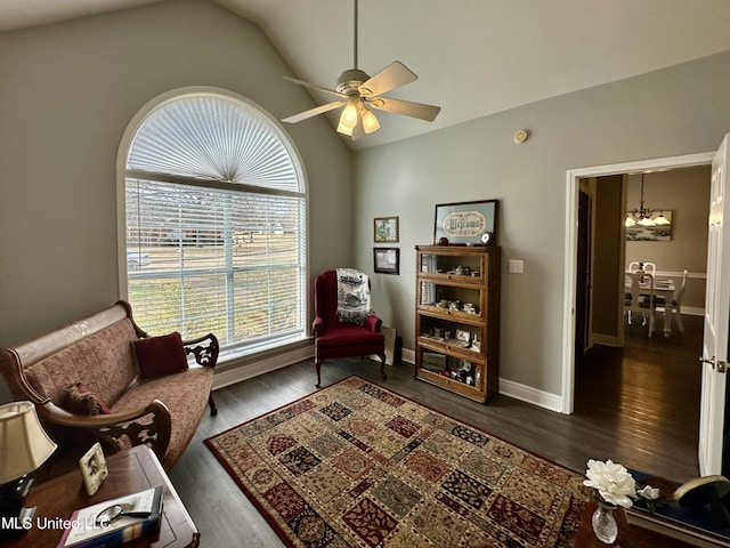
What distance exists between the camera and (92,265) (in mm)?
2551

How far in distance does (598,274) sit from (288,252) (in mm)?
4558

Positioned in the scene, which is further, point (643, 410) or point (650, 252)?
point (650, 252)

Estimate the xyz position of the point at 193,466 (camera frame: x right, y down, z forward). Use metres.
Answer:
(-1.17, 1.31, 2.17)

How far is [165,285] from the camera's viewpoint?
3.04 meters

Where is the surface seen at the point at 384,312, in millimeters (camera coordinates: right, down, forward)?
(268, 514, 4273)

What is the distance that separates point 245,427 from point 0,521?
1746 mm

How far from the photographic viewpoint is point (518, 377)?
3.11m

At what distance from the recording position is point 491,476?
2.05 m

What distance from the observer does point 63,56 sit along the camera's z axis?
2334 millimetres

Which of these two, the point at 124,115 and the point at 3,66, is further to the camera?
the point at 124,115

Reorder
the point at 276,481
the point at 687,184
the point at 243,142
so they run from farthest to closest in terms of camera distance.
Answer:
1. the point at 687,184
2. the point at 243,142
3. the point at 276,481

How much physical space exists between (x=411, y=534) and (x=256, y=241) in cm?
307

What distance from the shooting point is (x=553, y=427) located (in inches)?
103

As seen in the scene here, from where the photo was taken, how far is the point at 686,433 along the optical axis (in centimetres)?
250

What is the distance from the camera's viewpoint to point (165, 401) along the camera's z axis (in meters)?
2.13

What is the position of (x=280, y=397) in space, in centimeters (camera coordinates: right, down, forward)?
(-83, 122, 312)

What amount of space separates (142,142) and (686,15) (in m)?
4.10

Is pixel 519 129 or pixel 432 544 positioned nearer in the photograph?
pixel 432 544

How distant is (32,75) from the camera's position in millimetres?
2229

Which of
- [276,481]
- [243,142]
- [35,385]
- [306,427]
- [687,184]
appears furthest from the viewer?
[687,184]

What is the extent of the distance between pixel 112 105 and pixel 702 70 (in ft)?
14.2

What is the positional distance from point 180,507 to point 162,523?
0.08m
